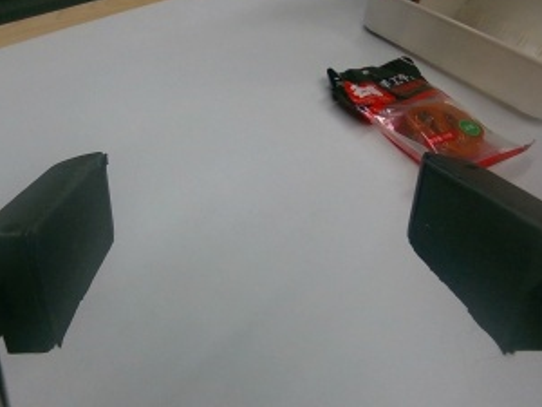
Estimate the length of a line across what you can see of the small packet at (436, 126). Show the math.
Real size ≈ 14.5 cm
Opposite edges: (354, 68), (490, 164)
Size in pixels = √((490 - 354)² + (164 - 68)²) = 166 px
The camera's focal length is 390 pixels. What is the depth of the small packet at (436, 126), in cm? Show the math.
Distance = focal length × real size / size in pixels = 390 × 14.5 / 166 = 34.1 cm
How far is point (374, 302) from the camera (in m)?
0.228
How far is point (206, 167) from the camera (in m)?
0.284
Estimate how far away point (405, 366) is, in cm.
20.7
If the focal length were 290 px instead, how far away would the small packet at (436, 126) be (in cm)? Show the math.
Distance = focal length × real size / size in pixels = 290 × 14.5 / 166 = 25.3 cm
